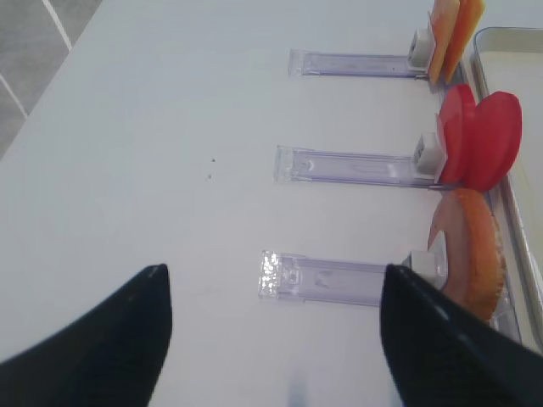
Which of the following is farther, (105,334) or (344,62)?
(344,62)

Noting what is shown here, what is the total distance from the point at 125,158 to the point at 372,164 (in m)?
0.241

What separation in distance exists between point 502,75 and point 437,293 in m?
0.434

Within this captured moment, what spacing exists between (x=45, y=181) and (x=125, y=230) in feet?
0.341

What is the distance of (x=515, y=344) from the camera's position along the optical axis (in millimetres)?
79

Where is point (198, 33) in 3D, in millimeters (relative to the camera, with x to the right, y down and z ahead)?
(-93, -192, 529)

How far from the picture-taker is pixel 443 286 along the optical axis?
268 mm

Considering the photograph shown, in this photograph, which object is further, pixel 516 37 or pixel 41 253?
pixel 516 37

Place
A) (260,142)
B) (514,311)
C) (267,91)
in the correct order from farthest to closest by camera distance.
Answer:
(267,91)
(260,142)
(514,311)

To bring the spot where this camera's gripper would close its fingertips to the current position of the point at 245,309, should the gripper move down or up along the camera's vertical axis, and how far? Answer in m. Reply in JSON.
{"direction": "down", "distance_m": 0.067}

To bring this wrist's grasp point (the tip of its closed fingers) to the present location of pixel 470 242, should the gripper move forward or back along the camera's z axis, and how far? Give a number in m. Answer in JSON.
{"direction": "forward", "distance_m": 0.116}

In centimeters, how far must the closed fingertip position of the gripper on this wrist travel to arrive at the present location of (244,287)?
21.5

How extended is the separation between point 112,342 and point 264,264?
10.37 inches

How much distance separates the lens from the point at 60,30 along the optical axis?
516 mm

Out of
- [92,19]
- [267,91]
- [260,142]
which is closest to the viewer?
[260,142]

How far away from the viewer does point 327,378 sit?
0.287 meters

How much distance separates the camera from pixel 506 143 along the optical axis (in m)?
0.304

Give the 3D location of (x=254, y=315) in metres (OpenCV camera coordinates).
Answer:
(-0.014, 0.099, 0.315)

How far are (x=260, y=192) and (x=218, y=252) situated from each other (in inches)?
2.73

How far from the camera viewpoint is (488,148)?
31.5cm

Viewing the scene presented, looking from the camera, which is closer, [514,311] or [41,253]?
[514,311]

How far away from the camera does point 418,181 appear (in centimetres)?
37.7

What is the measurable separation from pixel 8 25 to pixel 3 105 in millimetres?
87

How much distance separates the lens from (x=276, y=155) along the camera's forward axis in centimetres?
40.5

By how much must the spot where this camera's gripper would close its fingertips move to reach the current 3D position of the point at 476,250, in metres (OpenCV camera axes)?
(0.112, 0.009, 0.112)

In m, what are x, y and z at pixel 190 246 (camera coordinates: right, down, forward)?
(-0.070, 0.052, 0.352)

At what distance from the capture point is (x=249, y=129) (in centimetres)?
42.8
